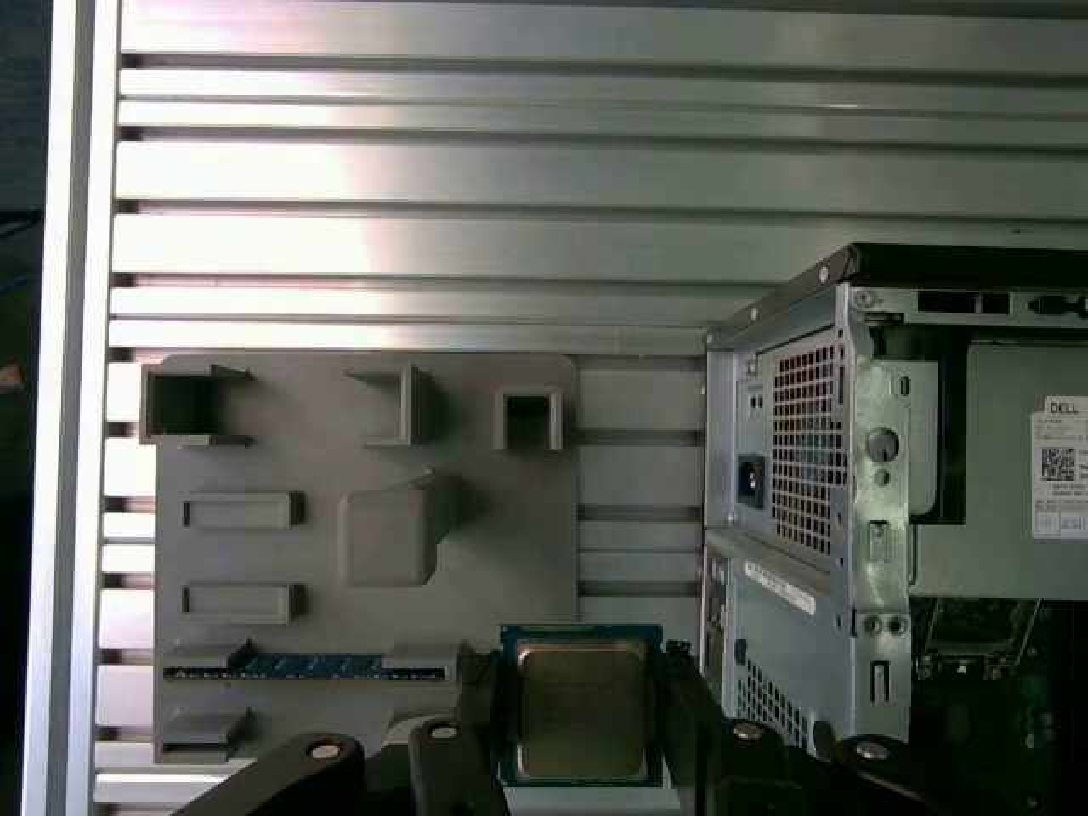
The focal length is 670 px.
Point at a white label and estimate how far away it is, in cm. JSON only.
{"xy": [1059, 425], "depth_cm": 19.9}
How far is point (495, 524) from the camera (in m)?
0.348
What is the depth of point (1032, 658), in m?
0.339
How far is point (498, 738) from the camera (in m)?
0.134
